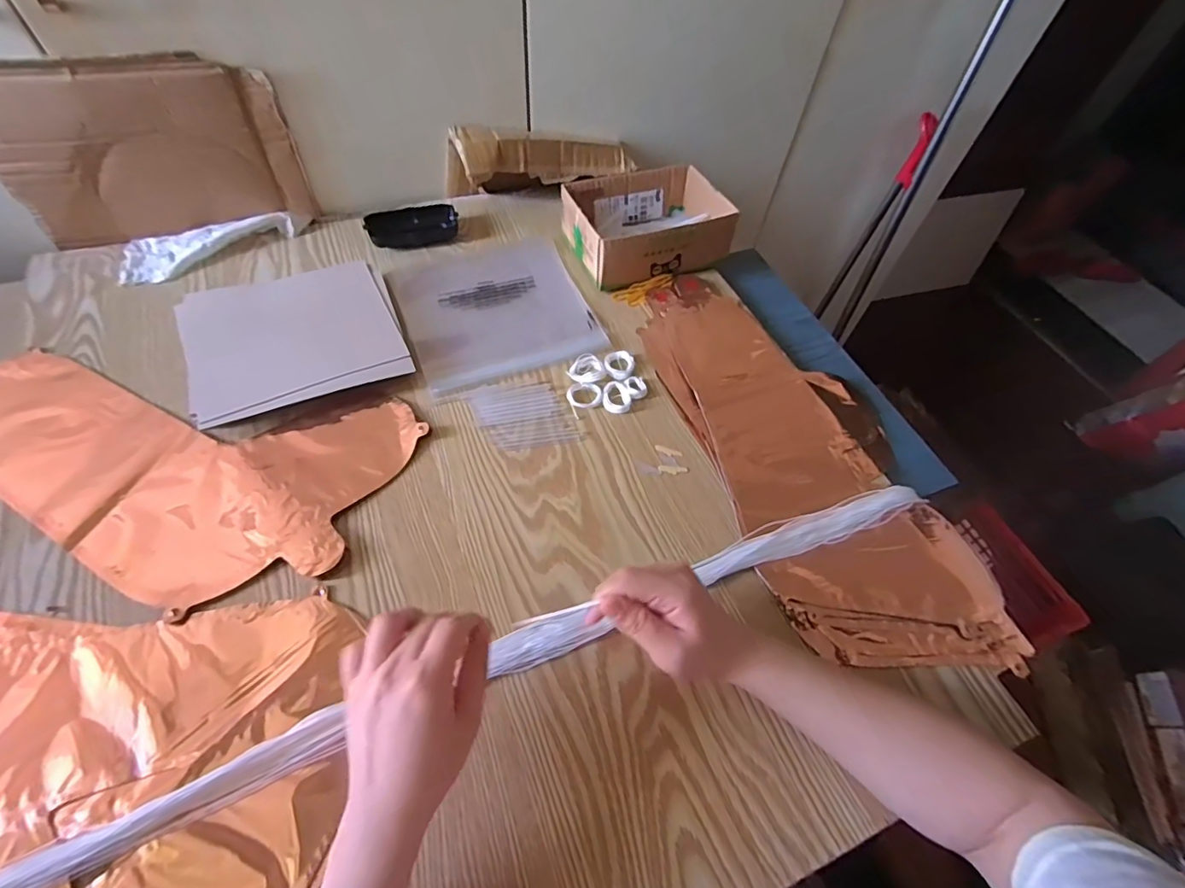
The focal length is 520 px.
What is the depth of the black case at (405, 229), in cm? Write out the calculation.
Opposite edges: (365, 230), (458, 219)
Physical span ~ 11.8 cm
Apparent span = sqrt((458 - 365)**2 + (230 - 219)**2) = 94 px
Distance = focal length * physical span / apparent span = 520 * 11.8 / 94 = 65.3 cm
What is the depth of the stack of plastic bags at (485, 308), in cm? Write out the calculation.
Opposite edges: (406, 335), (578, 289)
Physical span ~ 20.5 cm
Apparent span = sqrt((578 - 406)**2 + (335 - 289)**2) = 178 px
Distance = focal length * physical span / apparent span = 520 * 20.5 / 178 = 59.9 cm
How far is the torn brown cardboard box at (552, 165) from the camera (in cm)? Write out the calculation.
Opposite edges: (445, 160), (634, 162)
Physical span ~ 25.3 cm
Apparent span = sqrt((634 - 445)**2 + (162 - 160)**2) = 189 px
Distance = focal length * physical span / apparent span = 520 * 25.3 / 189 = 69.6 cm
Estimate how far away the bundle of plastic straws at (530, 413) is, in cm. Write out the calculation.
Opposite edges: (477, 423), (572, 410)
Physical span ~ 9.6 cm
Apparent span = sqrt((572 - 477)**2 + (423 - 410)**2) = 96 px
Distance = focal length * physical span / apparent span = 520 * 9.6 / 96 = 52.0 cm
